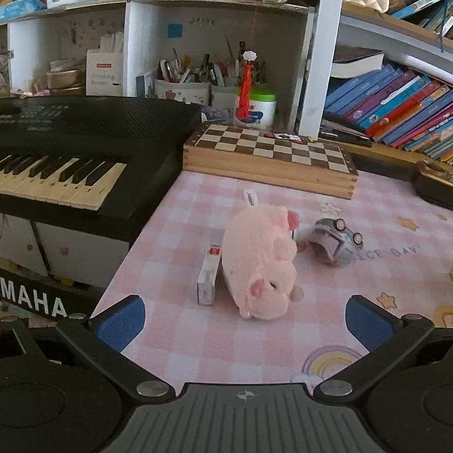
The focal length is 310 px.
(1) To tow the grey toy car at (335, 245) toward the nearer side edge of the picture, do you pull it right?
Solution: Yes
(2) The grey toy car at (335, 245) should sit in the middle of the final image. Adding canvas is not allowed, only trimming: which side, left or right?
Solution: Left
